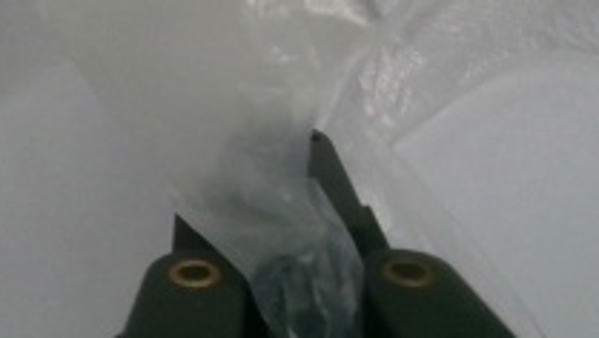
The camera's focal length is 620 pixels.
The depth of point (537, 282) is 145 millimeters.
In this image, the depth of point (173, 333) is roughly 65 millimeters.
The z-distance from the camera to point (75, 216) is 122 millimeters.
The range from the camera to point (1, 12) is 136 millimeters.
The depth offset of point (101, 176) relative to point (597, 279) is -21 millimeters.
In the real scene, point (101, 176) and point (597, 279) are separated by 110 millimeters, point to point.
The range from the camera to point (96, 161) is 129 millimeters.
